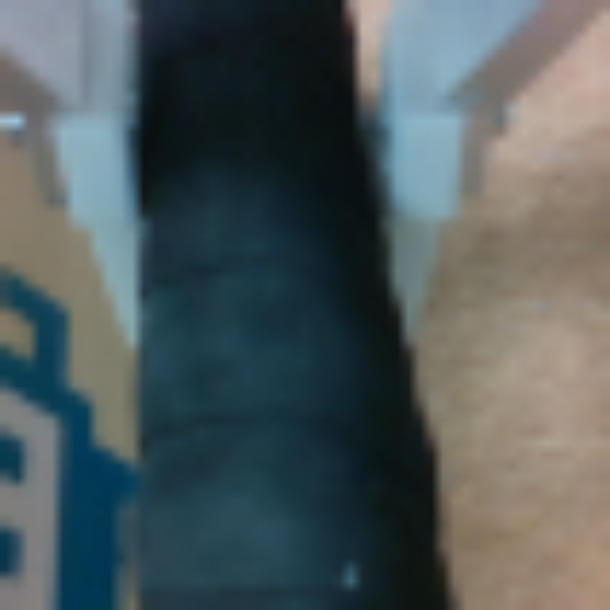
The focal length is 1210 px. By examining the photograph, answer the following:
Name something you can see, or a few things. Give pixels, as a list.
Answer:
- handle [281, 385]

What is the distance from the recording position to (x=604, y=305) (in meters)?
0.216

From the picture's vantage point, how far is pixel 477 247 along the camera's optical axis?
231mm

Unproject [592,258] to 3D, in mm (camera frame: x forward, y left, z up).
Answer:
(220, -52, 8)

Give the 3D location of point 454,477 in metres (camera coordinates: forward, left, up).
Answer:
(0.217, -0.027, -0.031)

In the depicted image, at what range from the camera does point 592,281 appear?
21.8 centimetres

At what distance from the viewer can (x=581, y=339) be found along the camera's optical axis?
21.5cm

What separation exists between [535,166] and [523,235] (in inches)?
0.57

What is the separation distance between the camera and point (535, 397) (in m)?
0.215

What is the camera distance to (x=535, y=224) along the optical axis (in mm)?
227

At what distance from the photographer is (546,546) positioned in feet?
0.674

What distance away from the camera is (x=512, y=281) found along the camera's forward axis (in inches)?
8.85
